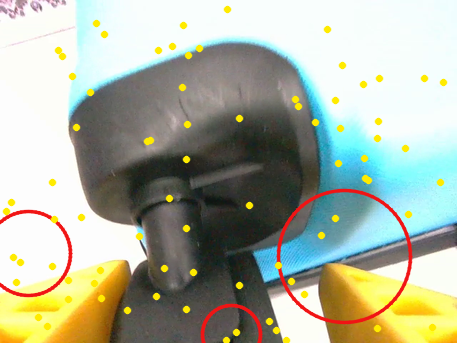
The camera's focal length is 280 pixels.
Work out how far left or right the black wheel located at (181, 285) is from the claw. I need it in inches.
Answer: 0.4 in left
